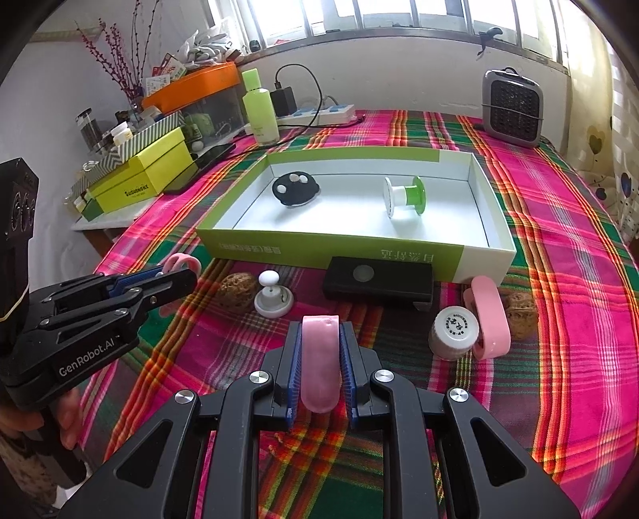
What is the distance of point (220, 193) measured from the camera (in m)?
0.313

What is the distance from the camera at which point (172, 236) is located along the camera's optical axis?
267 millimetres

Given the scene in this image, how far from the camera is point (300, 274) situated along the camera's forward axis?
0.183 m

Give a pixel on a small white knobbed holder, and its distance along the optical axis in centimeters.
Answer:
(274,300), 15.1 centimeters

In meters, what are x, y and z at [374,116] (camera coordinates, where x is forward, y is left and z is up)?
(0.436, -0.119, 0.319)

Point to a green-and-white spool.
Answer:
(403, 197)

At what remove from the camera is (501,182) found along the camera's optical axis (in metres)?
0.214

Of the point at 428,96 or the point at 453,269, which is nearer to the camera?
the point at 453,269

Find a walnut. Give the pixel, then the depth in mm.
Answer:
(237, 289), 152 mm

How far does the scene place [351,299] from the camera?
0.146 m

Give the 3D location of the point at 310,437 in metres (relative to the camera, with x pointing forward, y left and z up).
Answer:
(0.106, 0.004, -0.088)

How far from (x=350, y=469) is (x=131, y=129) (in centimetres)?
99.8

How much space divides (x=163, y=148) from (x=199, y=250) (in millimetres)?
333

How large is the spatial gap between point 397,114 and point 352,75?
0.192 metres

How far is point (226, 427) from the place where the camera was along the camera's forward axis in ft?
0.175

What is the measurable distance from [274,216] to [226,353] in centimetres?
14.0

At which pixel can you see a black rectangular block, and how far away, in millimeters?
[377, 281], 139 millimeters

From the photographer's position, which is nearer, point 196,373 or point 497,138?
point 196,373

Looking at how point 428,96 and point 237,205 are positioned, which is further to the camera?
point 428,96

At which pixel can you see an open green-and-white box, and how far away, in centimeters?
(487,255), 12.1 centimeters

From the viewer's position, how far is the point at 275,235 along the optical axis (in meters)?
0.164

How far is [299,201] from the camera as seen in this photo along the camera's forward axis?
0.767ft
